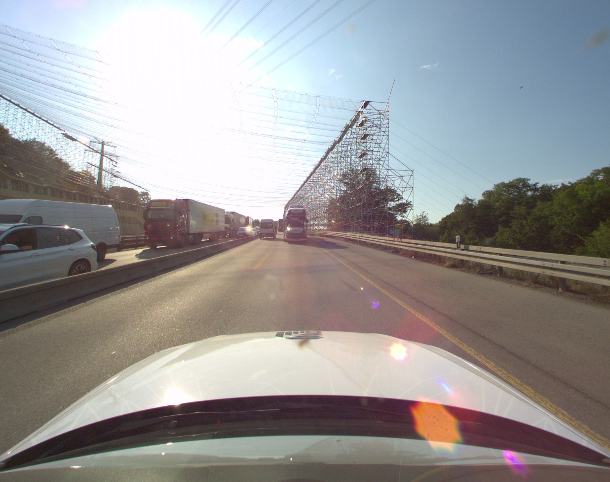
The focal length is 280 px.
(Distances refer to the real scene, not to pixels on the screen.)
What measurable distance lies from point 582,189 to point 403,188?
250 feet

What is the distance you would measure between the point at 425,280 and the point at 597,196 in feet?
308

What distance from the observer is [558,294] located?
21.9 ft

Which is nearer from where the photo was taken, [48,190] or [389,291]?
[389,291]

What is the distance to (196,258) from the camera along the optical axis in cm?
1387

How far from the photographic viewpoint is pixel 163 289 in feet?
23.8

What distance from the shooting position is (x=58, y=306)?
5597mm

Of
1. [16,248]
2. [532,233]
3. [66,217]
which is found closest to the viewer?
[16,248]

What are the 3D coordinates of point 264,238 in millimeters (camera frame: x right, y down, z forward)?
(-5458, -393, 36699)

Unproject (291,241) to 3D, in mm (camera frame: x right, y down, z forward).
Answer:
(-1400, -23, 26731)

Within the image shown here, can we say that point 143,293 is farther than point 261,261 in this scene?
No

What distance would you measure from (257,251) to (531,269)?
14.3m

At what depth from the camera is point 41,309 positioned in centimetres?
523

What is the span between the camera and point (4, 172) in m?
52.7

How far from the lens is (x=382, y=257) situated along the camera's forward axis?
575 inches

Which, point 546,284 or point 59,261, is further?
point 546,284

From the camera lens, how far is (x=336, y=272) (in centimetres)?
993

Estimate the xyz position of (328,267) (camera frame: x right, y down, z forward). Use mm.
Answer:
(911, 1028, 11337)

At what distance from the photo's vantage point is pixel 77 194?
7252 cm

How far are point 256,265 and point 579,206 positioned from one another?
3732 inches

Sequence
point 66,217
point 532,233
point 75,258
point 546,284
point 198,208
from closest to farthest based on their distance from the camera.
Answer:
point 75,258
point 546,284
point 66,217
point 198,208
point 532,233

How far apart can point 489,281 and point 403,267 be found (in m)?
3.06

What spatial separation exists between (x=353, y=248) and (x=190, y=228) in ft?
44.8
